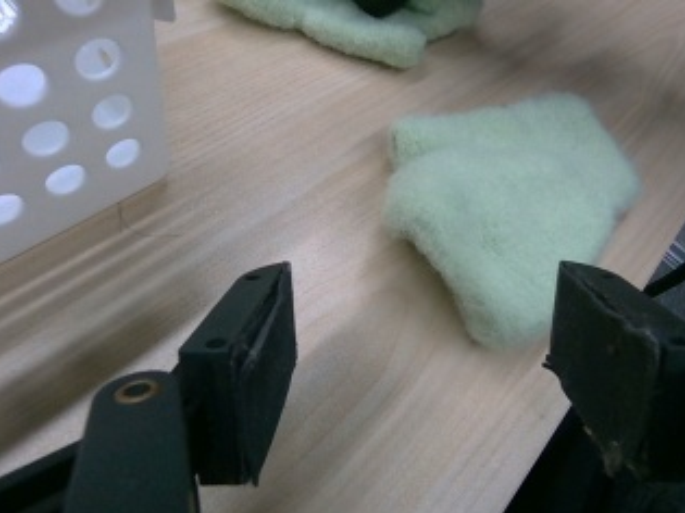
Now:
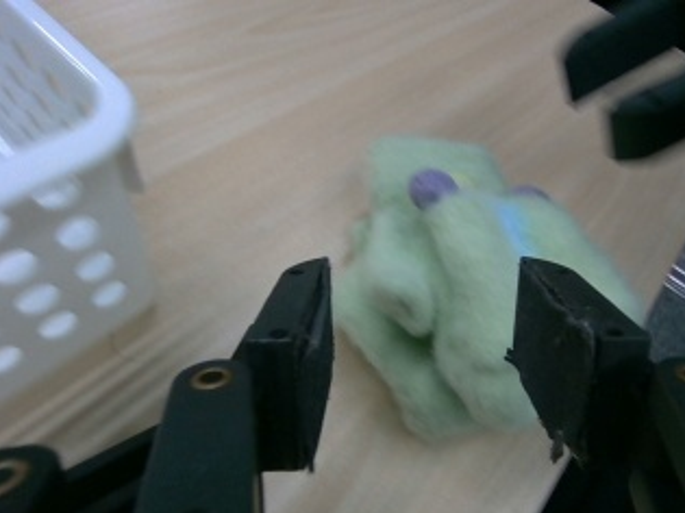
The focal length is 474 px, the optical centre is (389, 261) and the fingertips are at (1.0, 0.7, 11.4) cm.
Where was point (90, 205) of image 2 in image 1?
[114, 25]
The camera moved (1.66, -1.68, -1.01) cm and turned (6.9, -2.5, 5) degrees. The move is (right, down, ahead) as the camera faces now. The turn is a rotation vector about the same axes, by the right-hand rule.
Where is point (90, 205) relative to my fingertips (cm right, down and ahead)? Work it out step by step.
Same point in image 1: (114, 25)
Lens distortion: small
Without the rotation = (114, 25) rotated by (-6.9, 2.5, -5) degrees = (137, 119)
Shift in y = 119 - 205 = -86 px
Pixels from centre = 119 - 261 = -142 px
Depth = (focal length * move down - pixels from centre * move ahead) / shift = (474 * (-1.68) - (-142) * (-1.01)) / (-86) = (-796.32 - 143.42) / (-86) = -939.74 / (-86) = 10.9 cm
Right of the camera = (x - centre x) * depth / focal length = (90 - 389) * 10.9 / 474 = -6.9 cm
Down from the camera = (y - centre y) * depth / focal length = (205 - 261) * 10.9 / 474 = -1.3 cm
From the fingertips = (right, down, depth) - fingertips = (-6.9, -1.3, 10.9) - (1.0, 0.7, 11.4) = (-7.9, -2.0, -0.5) cm
Would the fingertips close on that exact spot? no
